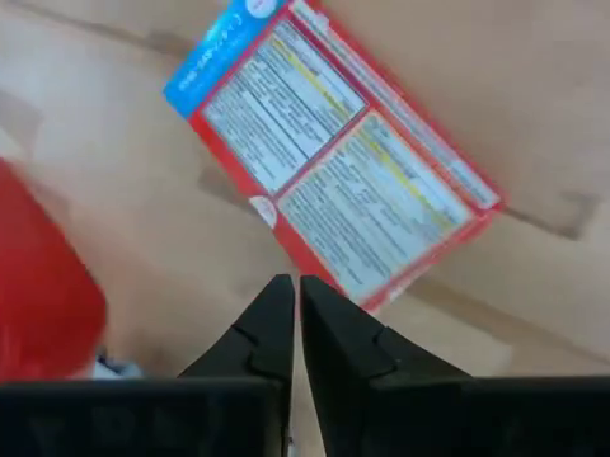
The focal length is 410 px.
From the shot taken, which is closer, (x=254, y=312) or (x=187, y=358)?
(x=254, y=312)

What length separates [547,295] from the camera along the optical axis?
0.156 metres

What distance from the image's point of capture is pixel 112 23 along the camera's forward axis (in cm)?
23.1

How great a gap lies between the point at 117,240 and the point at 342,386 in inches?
7.80

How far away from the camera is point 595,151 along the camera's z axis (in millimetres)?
151

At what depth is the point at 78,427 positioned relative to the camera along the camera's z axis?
3.4 centimetres

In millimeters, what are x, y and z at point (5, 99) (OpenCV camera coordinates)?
(-209, -90, 268)

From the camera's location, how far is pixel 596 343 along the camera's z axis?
0.497 ft

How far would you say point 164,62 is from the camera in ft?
0.711

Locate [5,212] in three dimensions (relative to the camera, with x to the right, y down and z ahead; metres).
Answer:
(-0.180, -0.010, 0.231)

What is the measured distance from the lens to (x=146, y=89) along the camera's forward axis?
0.221 m

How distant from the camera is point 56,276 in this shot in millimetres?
218

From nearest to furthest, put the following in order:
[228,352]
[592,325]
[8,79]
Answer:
[228,352] → [592,325] → [8,79]

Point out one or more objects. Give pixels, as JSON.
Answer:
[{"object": "small red-white box", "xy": [338, 151]}]

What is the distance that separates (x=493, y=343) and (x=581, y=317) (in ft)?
0.098

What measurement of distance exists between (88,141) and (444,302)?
215 millimetres

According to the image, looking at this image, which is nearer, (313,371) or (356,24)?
(313,371)

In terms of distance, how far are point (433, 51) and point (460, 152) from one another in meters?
0.042
